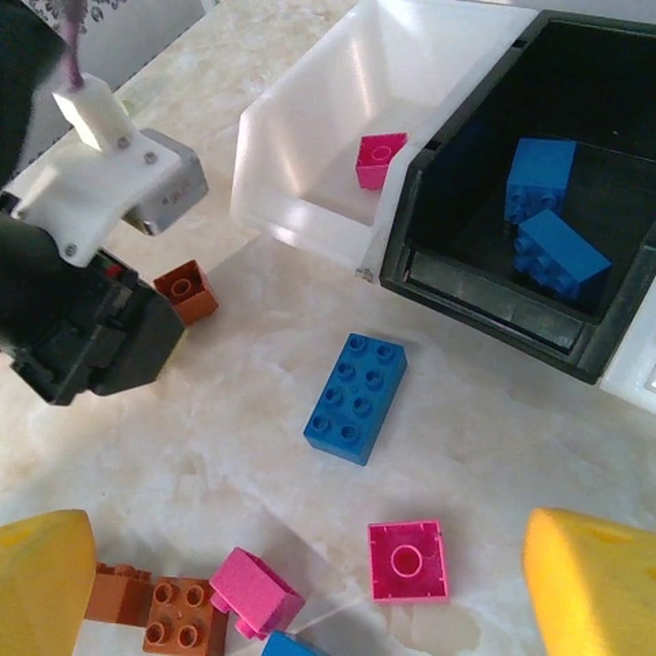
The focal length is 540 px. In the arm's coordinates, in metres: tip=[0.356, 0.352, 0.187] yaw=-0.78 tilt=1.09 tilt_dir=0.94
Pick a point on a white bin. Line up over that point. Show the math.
White bin: pixel (306, 151)
Going straight down, the gripper lands at: (417, 638)
Error right in the image ≈ -0.038 m
Error up in the image ≈ 0.299 m
Image right, in the arm's axes = (cos(yaw), sin(yaw)) = (cos(-0.78), sin(-0.78)) = (0.711, -0.703)
Image up, in the arm's axes = (-sin(yaw), cos(yaw)) = (0.703, 0.711)
Move = error right × image right + error up × image up = -0.038 × (0.711, -0.703) + 0.299 × (0.703, 0.711) = (0.183, 0.239) m
Goal = tip + move = (0.356, 0.352) + (0.183, 0.239) = (0.539, 0.591) m
Distance to move = √(0.183² + 0.239²) = 0.301 m
Lined up already (within 0.02 m)? 0.301 ≥ 0.02, so no
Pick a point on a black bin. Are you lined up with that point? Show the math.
Black bin: pixel (484, 315)
Going straight down, the gripper lands at: (417, 638)
Error right in the image ≈ 0.053 m
Error up in the image ≈ 0.137 m
Image right, in the arm's axes = (cos(yaw), sin(yaw)) = (cos(-0.78), sin(-0.78)) = (0.711, -0.703)
Image up, in the arm's axes = (-sin(yaw), cos(yaw)) = (0.703, 0.711)
Move = error right × image right + error up × image up = 0.053 × (0.711, -0.703) + 0.137 × (0.703, 0.711) = (0.134, 0.060) m
Goal = tip + move = (0.356, 0.352) + (0.134, 0.060) = (0.490, 0.412) m
Distance to move = √(0.134² + 0.060²) = 0.147 m
Lined up (within 0.02 m)? 0.147 ≥ 0.02, so no
